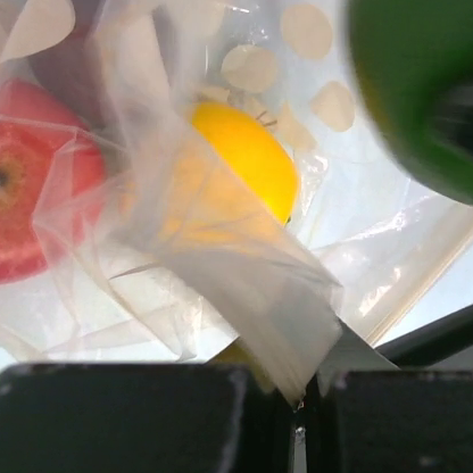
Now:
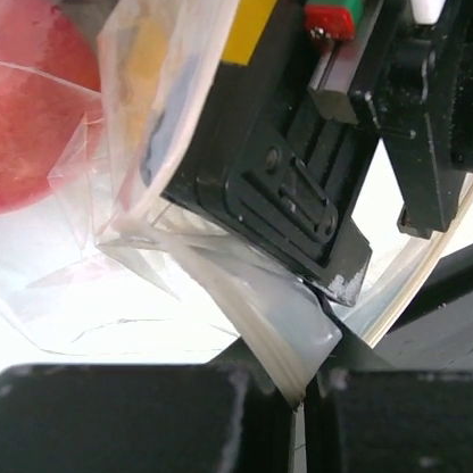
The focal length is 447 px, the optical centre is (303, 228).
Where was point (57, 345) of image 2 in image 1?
hidden
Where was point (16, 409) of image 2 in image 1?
on the gripper
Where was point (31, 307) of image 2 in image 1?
hidden
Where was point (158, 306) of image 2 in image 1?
hidden
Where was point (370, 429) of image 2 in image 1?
on the gripper
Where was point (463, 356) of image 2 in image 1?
hidden
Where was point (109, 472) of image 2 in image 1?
on the gripper
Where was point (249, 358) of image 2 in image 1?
on the gripper
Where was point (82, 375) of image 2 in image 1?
on the gripper
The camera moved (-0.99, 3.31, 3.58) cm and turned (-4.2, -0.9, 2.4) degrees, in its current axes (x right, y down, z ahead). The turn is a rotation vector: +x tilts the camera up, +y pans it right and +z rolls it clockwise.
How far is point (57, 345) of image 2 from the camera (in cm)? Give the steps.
Same point in image 1: hidden, so can't triangulate
Depth by eye ≈ 23.7 cm
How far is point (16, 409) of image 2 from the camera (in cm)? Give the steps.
Same point in image 1: it moves with the camera, so can't triangulate
Depth by eye ≈ 3.3 cm
